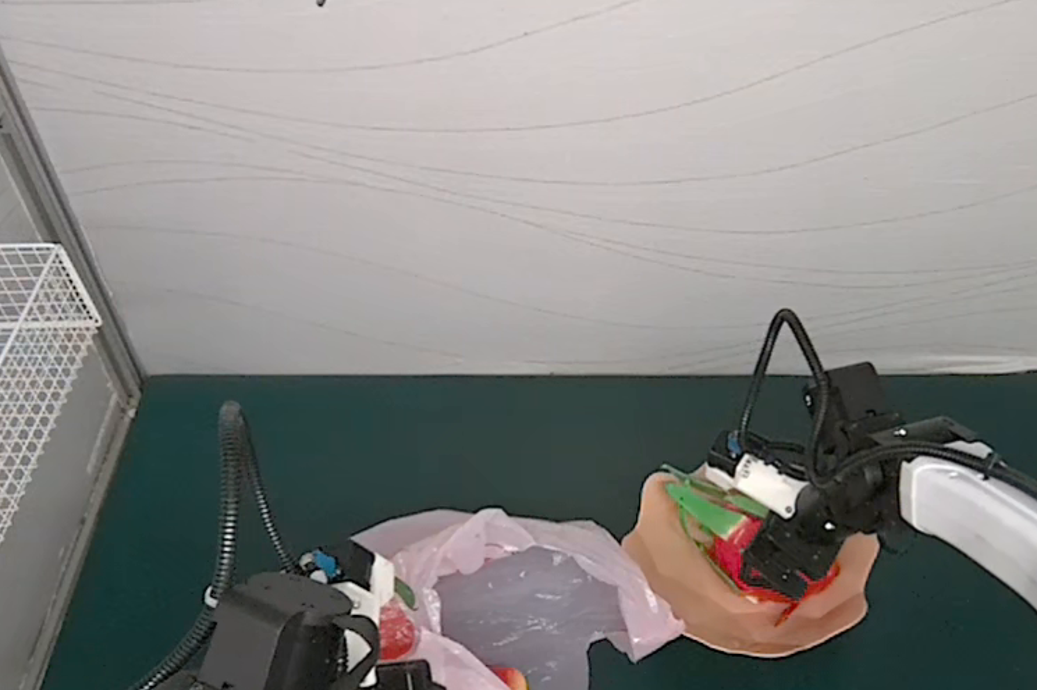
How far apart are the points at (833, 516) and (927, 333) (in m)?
0.45
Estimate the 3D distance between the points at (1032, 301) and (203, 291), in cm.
96.8
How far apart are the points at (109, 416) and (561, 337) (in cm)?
56.6
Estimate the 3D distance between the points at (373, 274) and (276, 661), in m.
0.74
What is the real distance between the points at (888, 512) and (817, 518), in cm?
14.0
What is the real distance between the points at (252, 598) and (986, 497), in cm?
45.9
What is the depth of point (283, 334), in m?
1.25
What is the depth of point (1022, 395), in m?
1.26
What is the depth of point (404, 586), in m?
0.77
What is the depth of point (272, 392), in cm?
125.1
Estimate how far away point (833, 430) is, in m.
0.82
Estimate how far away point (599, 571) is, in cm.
87.2
